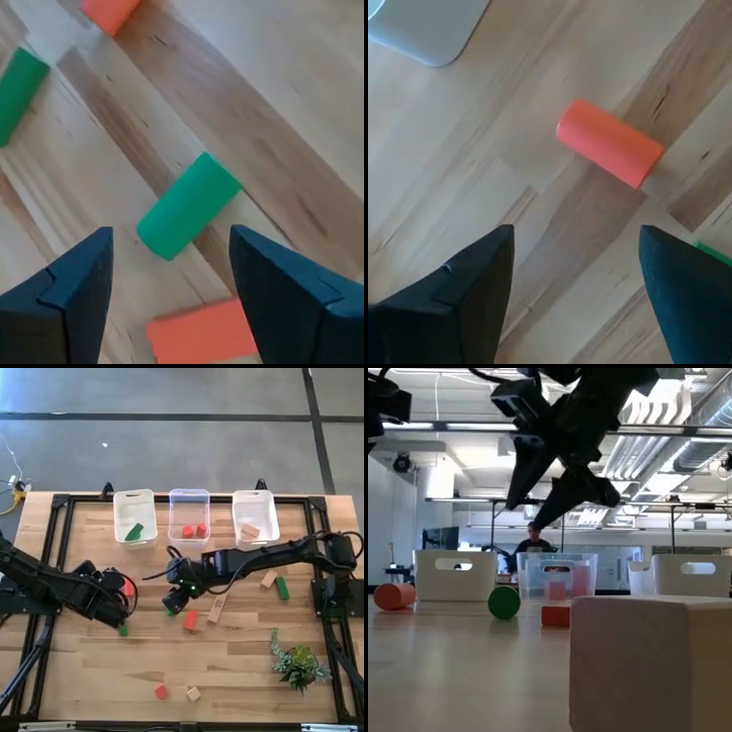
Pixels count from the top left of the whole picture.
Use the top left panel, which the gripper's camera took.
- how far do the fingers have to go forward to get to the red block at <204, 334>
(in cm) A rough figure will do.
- 5 cm.
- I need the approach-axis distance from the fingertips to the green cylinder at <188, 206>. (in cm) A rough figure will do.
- 7 cm.
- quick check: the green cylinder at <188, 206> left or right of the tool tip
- Right.
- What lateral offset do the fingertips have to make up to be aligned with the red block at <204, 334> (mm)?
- 25 mm to the right.
